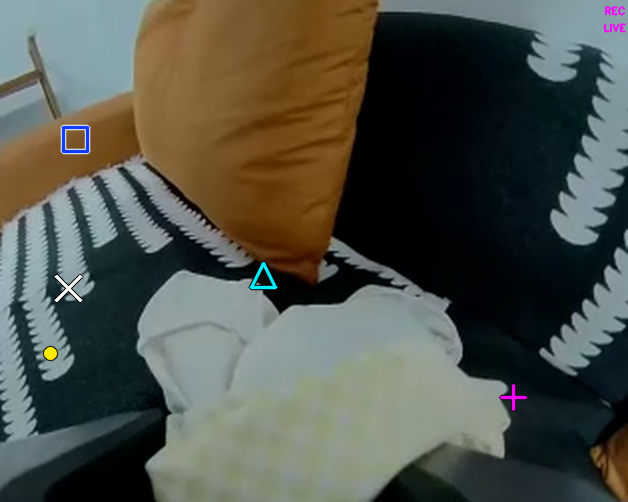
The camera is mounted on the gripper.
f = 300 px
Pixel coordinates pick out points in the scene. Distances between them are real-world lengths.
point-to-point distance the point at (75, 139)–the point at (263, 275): 58 cm
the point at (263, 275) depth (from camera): 36 cm
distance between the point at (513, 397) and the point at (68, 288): 54 cm
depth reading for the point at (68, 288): 33 cm
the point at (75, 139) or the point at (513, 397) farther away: the point at (75, 139)
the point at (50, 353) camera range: 25 cm
